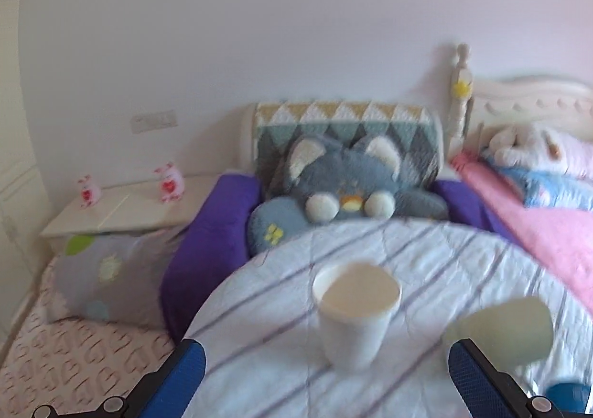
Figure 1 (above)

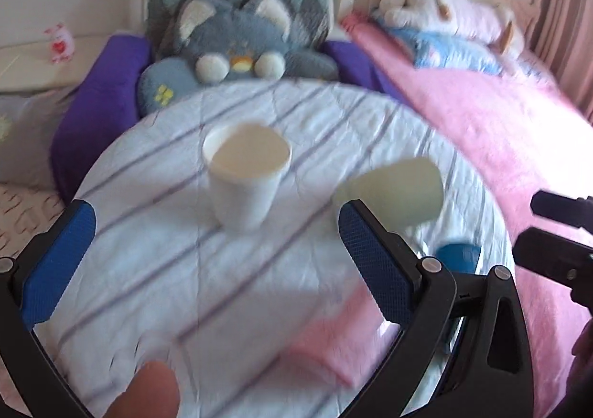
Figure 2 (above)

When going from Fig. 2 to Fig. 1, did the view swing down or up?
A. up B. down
A.
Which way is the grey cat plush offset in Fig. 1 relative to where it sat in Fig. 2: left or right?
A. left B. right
B.
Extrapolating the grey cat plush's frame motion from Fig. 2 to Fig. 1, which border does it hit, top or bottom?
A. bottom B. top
A.
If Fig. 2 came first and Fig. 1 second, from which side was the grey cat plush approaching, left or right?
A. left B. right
A.
